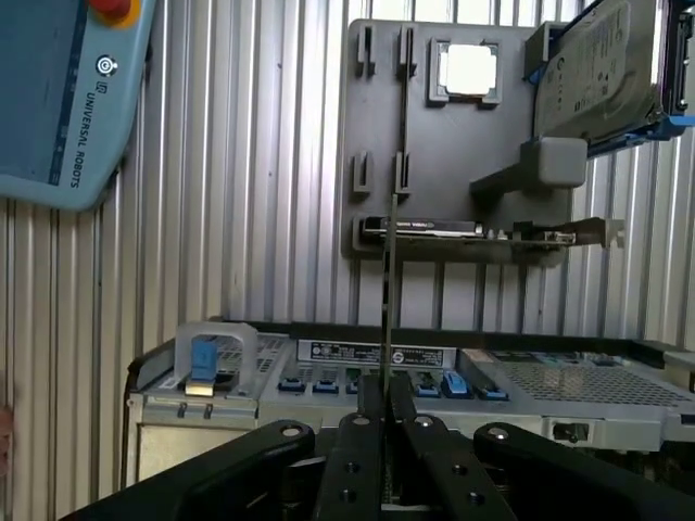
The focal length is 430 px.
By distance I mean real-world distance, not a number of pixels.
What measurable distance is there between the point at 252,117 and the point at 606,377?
36.6 cm

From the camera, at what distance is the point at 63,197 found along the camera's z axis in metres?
0.354

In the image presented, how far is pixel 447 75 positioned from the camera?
37.1 cm

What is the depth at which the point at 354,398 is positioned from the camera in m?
0.247

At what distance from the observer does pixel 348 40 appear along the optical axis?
386 millimetres

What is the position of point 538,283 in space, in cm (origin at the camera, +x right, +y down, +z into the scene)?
(18.2, 1.7, 40.6)

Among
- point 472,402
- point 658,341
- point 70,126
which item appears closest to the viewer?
point 472,402

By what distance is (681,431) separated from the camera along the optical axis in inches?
9.98

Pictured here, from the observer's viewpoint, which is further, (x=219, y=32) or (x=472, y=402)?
(x=219, y=32)

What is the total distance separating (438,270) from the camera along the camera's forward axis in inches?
15.85

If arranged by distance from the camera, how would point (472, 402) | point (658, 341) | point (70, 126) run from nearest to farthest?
point (472, 402), point (70, 126), point (658, 341)

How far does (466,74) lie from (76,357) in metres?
0.437

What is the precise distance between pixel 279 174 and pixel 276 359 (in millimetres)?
173

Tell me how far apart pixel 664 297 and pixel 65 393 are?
1.891ft

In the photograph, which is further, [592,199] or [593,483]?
[592,199]

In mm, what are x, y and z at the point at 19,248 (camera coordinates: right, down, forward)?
(-302, -16, 390)

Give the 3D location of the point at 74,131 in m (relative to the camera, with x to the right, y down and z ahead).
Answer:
(-0.225, -0.111, 0.349)

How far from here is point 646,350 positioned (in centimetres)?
36.9

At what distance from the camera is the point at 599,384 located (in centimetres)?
29.7

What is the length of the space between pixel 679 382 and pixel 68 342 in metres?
0.523

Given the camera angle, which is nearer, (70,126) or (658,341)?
(70,126)

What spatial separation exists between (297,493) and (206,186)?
343 millimetres

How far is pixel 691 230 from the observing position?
40.6cm
